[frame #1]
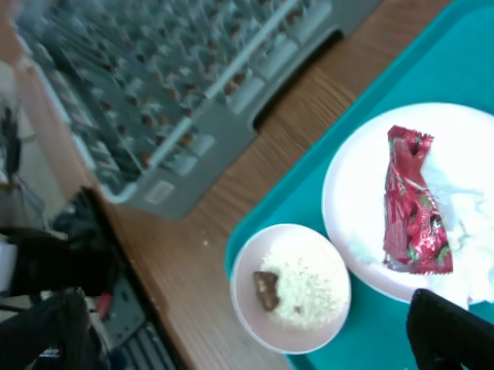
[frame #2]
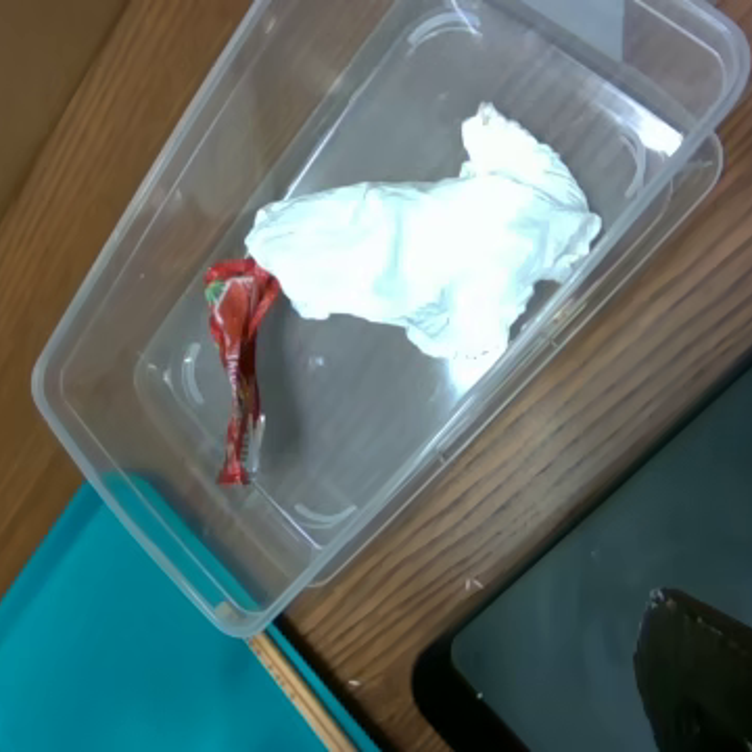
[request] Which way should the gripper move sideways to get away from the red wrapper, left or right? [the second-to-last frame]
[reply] Left.
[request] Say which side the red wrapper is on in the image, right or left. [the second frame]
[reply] Left.
